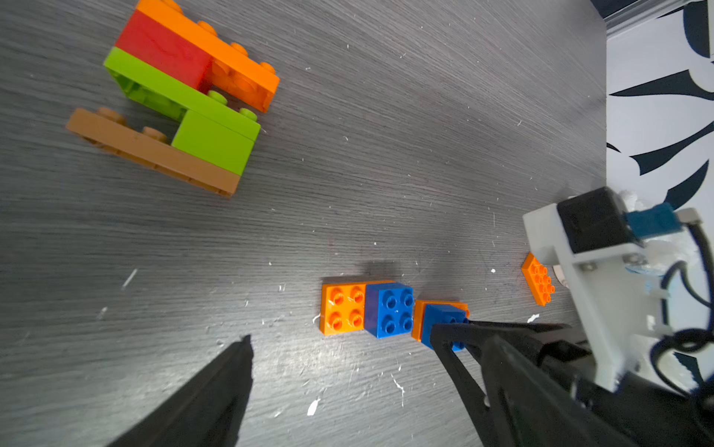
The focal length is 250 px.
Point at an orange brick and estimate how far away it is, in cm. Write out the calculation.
Location: (534, 270)
Opposite edges: (528, 256), (548, 302)
Size in the image = √((548 − 528)² + (302 − 256)²) = 50 px
Real size ≈ 6.9 cm
Distance from the camera = focal length × real size / size in the image = 250 × 6.9 / 50 = 34.5 cm
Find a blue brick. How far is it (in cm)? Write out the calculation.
Location: (390, 298)
Opposite edges: (364, 309), (412, 311)
Size in the image = √((412 − 364)² + (311 − 309)²) = 48 px
Real size ≈ 3.6 cm
Distance from the camera = focal length × real size / size in the image = 250 × 3.6 / 48 = 18.8 cm
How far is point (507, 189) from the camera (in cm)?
31.8
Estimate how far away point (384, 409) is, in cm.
20.9
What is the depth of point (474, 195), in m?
0.28
